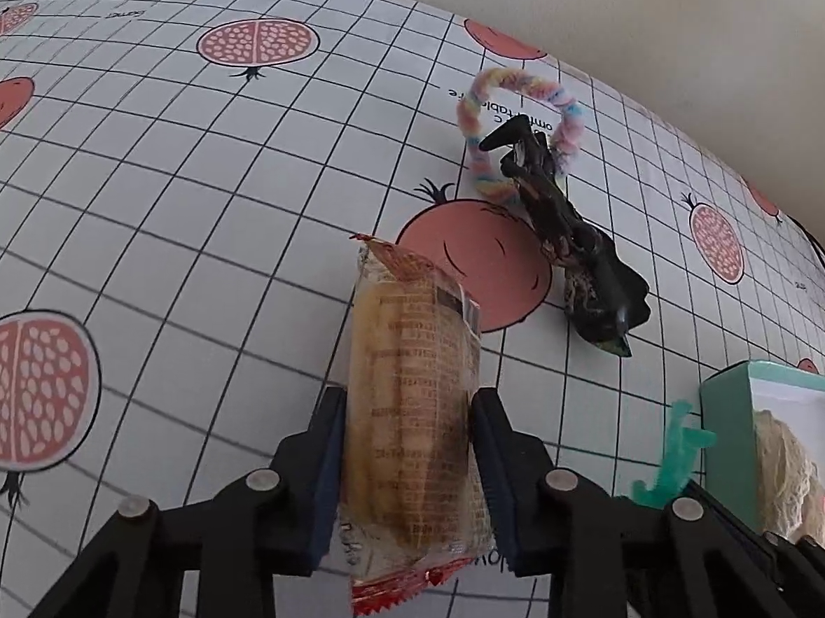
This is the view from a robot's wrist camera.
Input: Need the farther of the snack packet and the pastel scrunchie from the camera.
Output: pastel scrunchie
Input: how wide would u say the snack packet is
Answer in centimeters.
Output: 3.2
